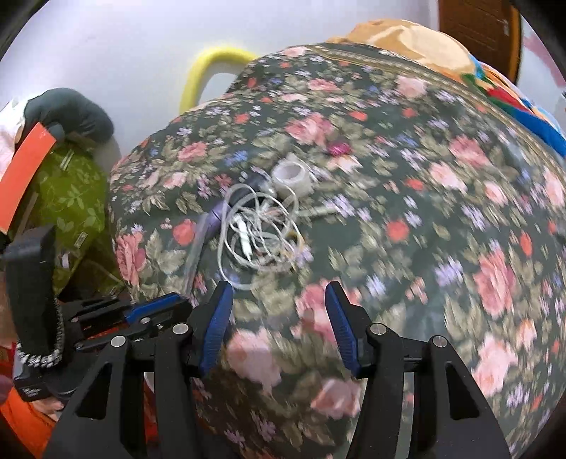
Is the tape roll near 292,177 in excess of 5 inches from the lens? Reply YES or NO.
YES
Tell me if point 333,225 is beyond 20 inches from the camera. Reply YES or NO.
NO
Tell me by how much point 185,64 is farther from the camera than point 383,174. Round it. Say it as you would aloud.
eighteen inches
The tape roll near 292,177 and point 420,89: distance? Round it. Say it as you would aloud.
ten inches
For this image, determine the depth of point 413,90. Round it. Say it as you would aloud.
nine inches
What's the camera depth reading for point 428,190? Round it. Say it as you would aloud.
seven inches
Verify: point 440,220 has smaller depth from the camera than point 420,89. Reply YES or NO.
YES
